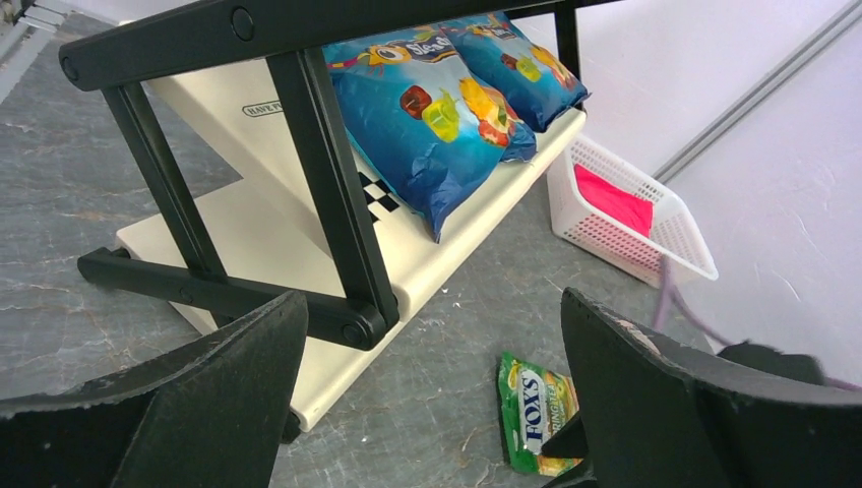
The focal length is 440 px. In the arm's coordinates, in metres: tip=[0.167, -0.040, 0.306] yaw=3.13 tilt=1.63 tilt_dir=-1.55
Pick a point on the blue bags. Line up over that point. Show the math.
Blue bags: at (437, 122)
Where the gripper would land: below the picture
Gap right in the picture: about 0.021 m
Gap up in the picture: about 0.182 m
Picture right, in the arm's axes = (cos(yaw), sin(yaw)) = (cos(3.13), sin(3.13)) = (-1.000, 0.012)
Picture up, in the arm's axes = (-sin(yaw), cos(yaw)) = (-0.012, -1.000)
Move = gap right * picture right + gap up * picture up = 0.021 * (-1.000, 0.012) + 0.182 * (-0.012, -1.000) = (-0.023, -0.182) m
Target = tip + move = (0.167, -0.040) + (-0.023, -0.182) = (0.144, -0.222) m
Length of the move = sqrt((-0.023)^2 + (-0.182)^2) = 0.183 m
Lined up to begin with (within 0.02 m)? 0.183 >= 0.02, so no
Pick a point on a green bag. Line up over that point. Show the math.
Green bag: at (529, 407)
Where the gripper would land: below the picture
Gap right in the picture: about 0.274 m
Gap up in the picture: about 0.126 m
Picture right, in the arm's axes = (cos(yaw), sin(yaw)) = (cos(3.13), sin(3.13)) = (-1.000, 0.012)
Picture up, in the arm's axes = (-sin(yaw), cos(yaw)) = (-0.012, -1.000)
Move = gap right * picture right + gap up * picture up = 0.274 * (-1.000, 0.012) + 0.126 * (-0.012, -1.000) = (-0.276, -0.123) m
Target = tip + move = (0.167, -0.040) + (-0.276, -0.123) = (-0.109, -0.163) m
Length of the move = sqrt((-0.276)^2 + (-0.123)^2) = 0.302 m
Lined up to begin with (within 0.02 m)? 0.302 >= 0.02, so no
